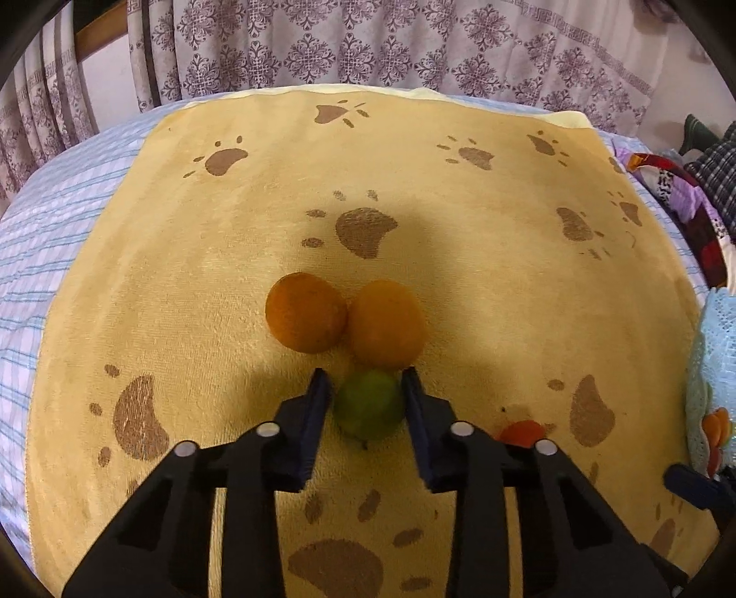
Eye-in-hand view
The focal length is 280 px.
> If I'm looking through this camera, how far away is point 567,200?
0.21 m
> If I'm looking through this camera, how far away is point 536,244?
0.18 m
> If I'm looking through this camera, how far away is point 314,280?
0.12 m
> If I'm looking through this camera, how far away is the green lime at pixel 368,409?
0.11 m
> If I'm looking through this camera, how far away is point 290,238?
0.16 m
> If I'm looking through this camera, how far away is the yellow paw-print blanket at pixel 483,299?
0.15 m
